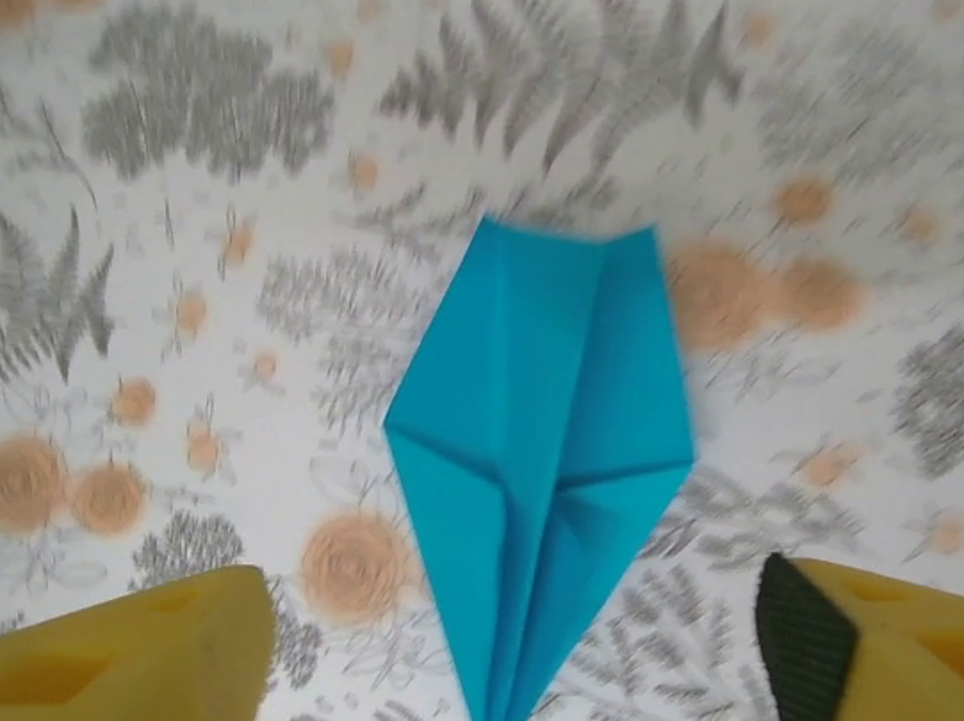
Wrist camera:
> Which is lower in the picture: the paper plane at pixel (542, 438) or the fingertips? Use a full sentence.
In the picture, the fingertips appear lower than the paper plane at pixel (542, 438).
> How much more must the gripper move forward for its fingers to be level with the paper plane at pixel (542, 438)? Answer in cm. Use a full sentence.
The forward offset of the paper plane at pixel (542, 438) from the gripper's fingertips along the tool axis is 14 cm.
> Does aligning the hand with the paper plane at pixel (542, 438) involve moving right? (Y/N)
Y
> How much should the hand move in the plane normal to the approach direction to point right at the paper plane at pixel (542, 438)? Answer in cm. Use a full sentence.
The sideways and vertical offset from the gripper's axis to the paper plane at pixel (542, 438) is 1 cm to the right and 7 cm down.
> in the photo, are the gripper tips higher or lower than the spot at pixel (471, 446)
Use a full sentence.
The gripper tips are lower in the photo.
